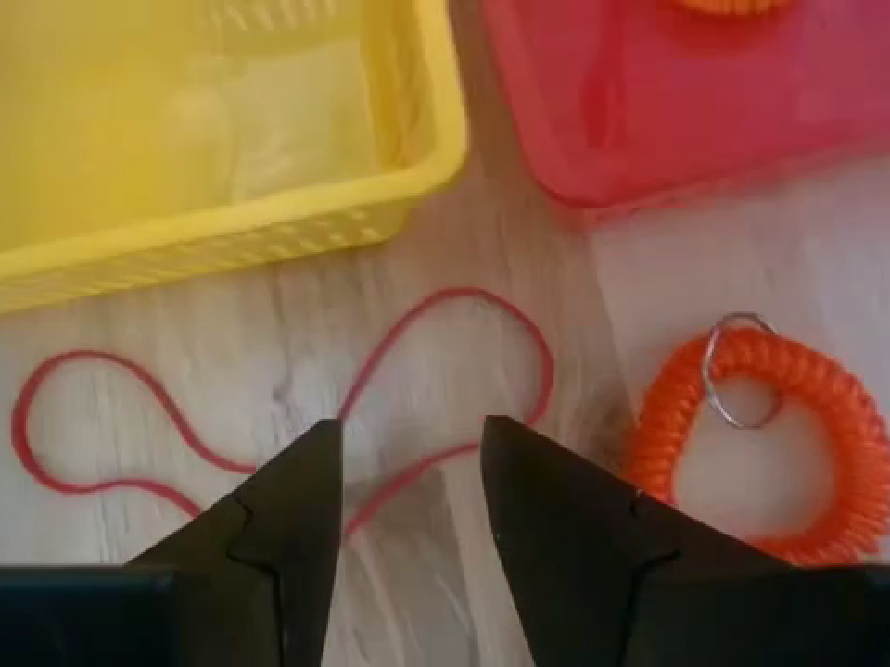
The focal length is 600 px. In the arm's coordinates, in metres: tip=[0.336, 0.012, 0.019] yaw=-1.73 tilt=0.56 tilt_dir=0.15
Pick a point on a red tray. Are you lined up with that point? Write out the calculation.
Red tray: pixel (675, 100)
Where the gripper would land: (433, 445)
Error right in the image ≈ 0.058 m
Error up in the image ≈ 0.078 m
Image right, in the arm's axes = (cos(yaw), sin(yaw)) = (cos(-1.73), sin(-1.73)) = (-0.159, -0.987)
Image up, in the arm's axes = (-sin(yaw), cos(yaw)) = (0.987, -0.159)
Move = error right * image right + error up * image up = 0.058 * (-0.159, -0.987) + 0.078 * (0.987, -0.159) = (0.068, -0.070) m
Target = tip + move = (0.336, 0.012) + (0.068, -0.070) = (0.404, -0.058) m
Distance to move = sqrt(0.068^2 + (-0.070)^2) = 0.098 m
Lined up (within 0.02 m)? 0.098 >= 0.02, so no
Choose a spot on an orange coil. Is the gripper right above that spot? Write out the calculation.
Orange coil: pixel (757, 354)
Where the gripper would land: (433, 445)
Error right in the image ≈ 0.068 m
Error up in the image ≈ 0.018 m
Image right, in the arm's axes = (cos(yaw), sin(yaw)) = (cos(-1.73), sin(-1.73)) = (-0.159, -0.987)
Image up, in the arm's axes = (-sin(yaw), cos(yaw)) = (0.987, -0.159)
Move = error right * image right + error up * image up = 0.068 * (-0.159, -0.987) + 0.018 * (0.987, -0.159) = (0.007, -0.070) m
Target = tip + move = (0.336, 0.012) + (0.007, -0.070) = (0.343, -0.058) m
Distance to move = sqrt(0.007^2 + (-0.070)^2) = 0.070 m
Lined up (within 0.02 m)? 0.070 >= 0.02, so no
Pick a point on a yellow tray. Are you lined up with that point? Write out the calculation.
Yellow tray: pixel (39, 151)
Where the gripper would land: (433, 445)
Error right in the image ≈ -0.105 m
Error up in the image ≈ 0.079 m
Image right, in the arm's axes = (cos(yaw), sin(yaw)) = (cos(-1.73), sin(-1.73)) = (-0.159, -0.987)
Image up, in the arm's axes = (-sin(yaw), cos(yaw)) = (0.987, -0.159)
Move = error right * image right + error up * image up = -0.105 * (-0.159, -0.987) + 0.079 * (0.987, -0.159) = (0.095, 0.091) m
Target = tip + move = (0.336, 0.012) + (0.095, 0.091) = (0.431, 0.103) m
Distance to move = sqrt(0.095^2 + 0.091^2) = 0.132 m
Lined up (within 0.02 m)? 0.132 >= 0.02, so no
